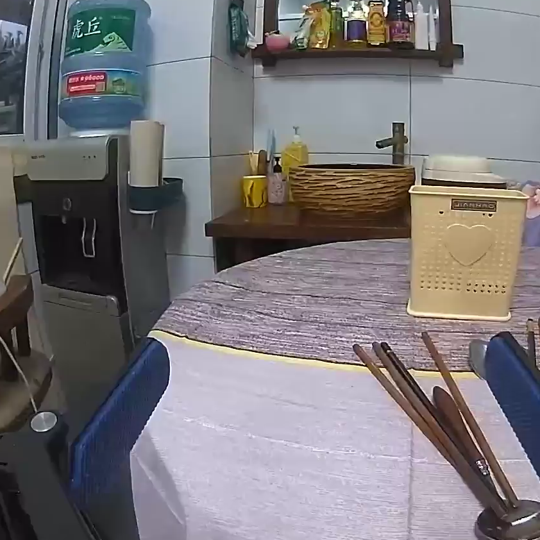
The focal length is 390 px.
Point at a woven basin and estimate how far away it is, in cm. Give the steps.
Position in the image: (352, 190)
Opposite edges: (352, 164), (352, 216)
Span in the image = 216 - 164 = 52 px
Physical span ≈ 13.9 cm
Depth = focal length × physical span / span in the image = 390 × 13.9 / 52 = 104.2 cm
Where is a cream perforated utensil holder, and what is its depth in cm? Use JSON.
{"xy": [466, 231], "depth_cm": 43.0}
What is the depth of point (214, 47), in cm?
104.5
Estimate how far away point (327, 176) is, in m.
1.04
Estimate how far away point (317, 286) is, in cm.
57.2
